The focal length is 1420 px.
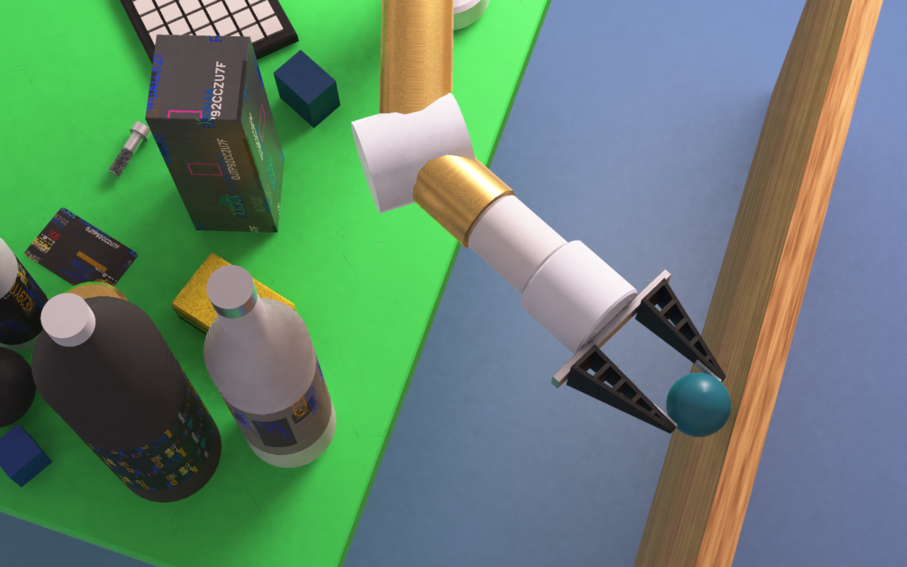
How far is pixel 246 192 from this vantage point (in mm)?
1170

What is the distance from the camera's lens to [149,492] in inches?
44.34

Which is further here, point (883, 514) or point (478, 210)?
point (883, 514)

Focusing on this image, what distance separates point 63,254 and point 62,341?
0.37 m

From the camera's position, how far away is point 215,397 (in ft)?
3.90

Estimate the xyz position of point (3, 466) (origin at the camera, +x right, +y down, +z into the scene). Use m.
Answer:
(-0.359, 0.146, 1.136)

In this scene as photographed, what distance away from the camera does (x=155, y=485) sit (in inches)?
43.41

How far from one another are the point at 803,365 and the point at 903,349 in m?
0.13

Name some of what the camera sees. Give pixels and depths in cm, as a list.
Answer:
- card (80, 251): 124.0 cm
- box (217, 131): 107.3 cm

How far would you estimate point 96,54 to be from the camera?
131.6cm

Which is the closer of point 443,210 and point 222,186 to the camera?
point 443,210

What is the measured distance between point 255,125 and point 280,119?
170mm

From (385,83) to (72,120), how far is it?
45.4 centimetres

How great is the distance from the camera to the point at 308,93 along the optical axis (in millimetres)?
1245

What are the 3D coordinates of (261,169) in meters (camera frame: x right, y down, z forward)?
(-0.155, -0.092, 1.153)

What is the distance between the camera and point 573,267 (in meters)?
0.89

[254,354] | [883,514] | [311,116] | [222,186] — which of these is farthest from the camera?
[883,514]

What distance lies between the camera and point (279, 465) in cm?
115.8
